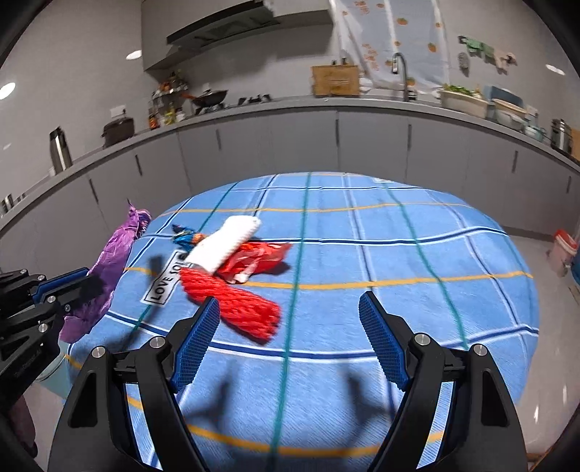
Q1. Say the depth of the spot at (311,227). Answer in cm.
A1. The depth is 31.6 cm.

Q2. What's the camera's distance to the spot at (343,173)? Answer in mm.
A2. The depth is 477 mm.

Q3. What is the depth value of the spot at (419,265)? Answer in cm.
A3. Close to 22.4 cm.

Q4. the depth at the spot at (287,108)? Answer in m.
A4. Depth: 1.194 m.

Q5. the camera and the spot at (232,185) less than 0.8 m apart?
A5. yes

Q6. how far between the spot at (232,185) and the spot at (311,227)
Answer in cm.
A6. Around 23.5 cm, point to point.

